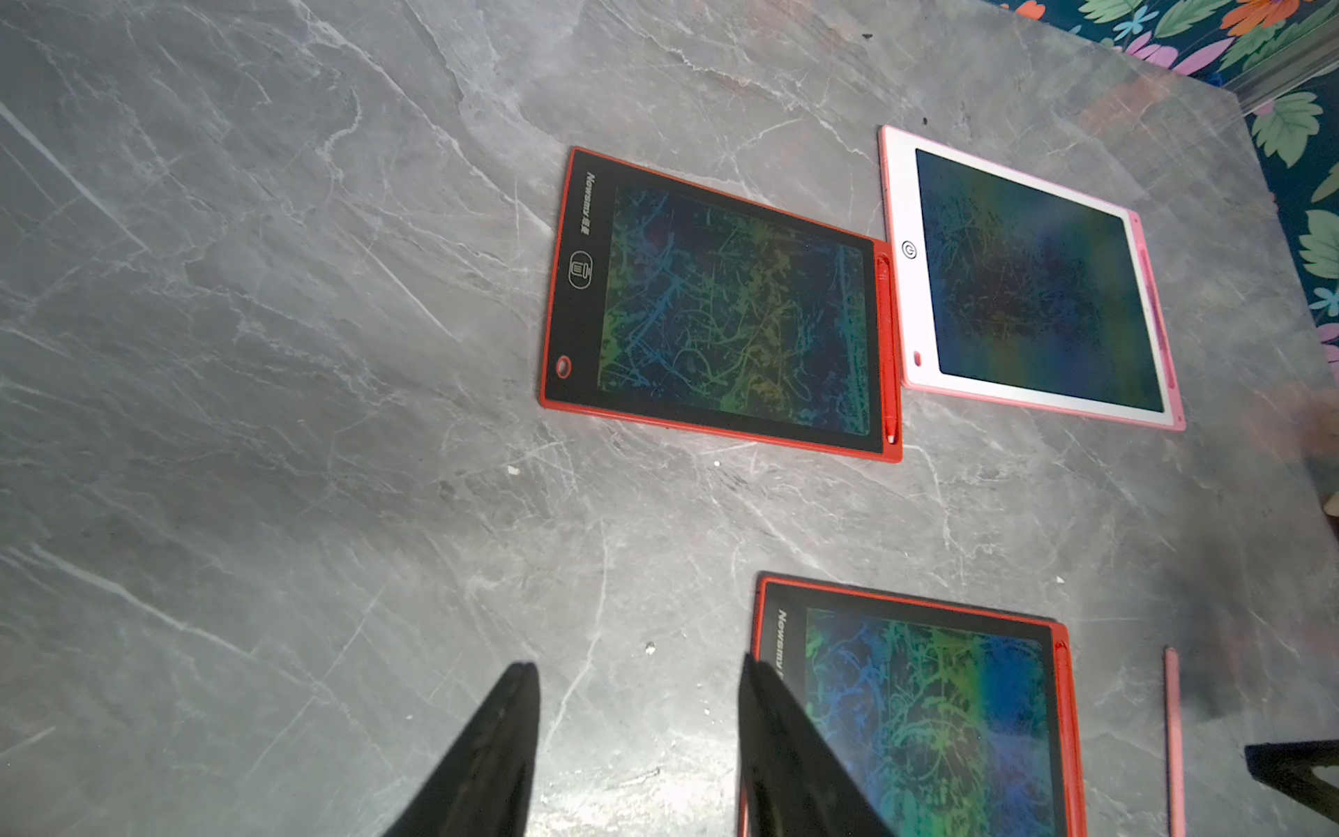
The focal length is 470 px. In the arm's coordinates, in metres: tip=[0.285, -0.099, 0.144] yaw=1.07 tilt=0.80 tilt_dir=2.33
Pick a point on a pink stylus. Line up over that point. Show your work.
Pink stylus: at (1169, 655)
Going straight down, the gripper lands at: (567, 617)
Error right in the image ~ 0.417 m
Error up in the image ~ -0.036 m
Image right, in the arm's axes = (cos(yaw), sin(yaw)) = (cos(1.07), sin(1.07)) = (0.480, 0.877)
Image up, in the arm's axes = (-sin(yaw), cos(yaw)) = (-0.877, 0.480)
Move = error right * image right + error up * image up = 0.417 * (0.480, 0.877) + (-0.036) * (-0.877, 0.480) = (0.232, 0.348) m
New position = tip + move = (0.285, -0.099) + (0.232, 0.348) = (0.517, 0.249) m
Distance to move = sqrt(0.232**2 + 0.348**2) = 0.418 m
Lined up before moving (within 0.02 m)? 0.418 >= 0.02, so no
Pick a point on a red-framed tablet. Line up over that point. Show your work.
Red-framed tablet: at (722, 312)
Going straight down, the gripper lands at: (567, 617)
Error right in the image ~ 0.082 m
Error up in the image ~ 0.154 m
Image right, in the arm's axes = (cos(yaw), sin(yaw)) = (cos(1.07), sin(1.07)) = (0.480, 0.877)
Image up, in the arm's axes = (-sin(yaw), cos(yaw)) = (-0.877, 0.480)
Move = error right * image right + error up * image up = 0.082 * (0.480, 0.877) + 0.154 * (-0.877, 0.480) = (-0.096, 0.146) m
New position = tip + move = (0.285, -0.099) + (-0.096, 0.146) = (0.189, 0.047) m
Distance to move = sqrt((-0.096)**2 + 0.146**2) = 0.175 m
Lined up before moving (within 0.02 m)? 0.175 >= 0.02, so no
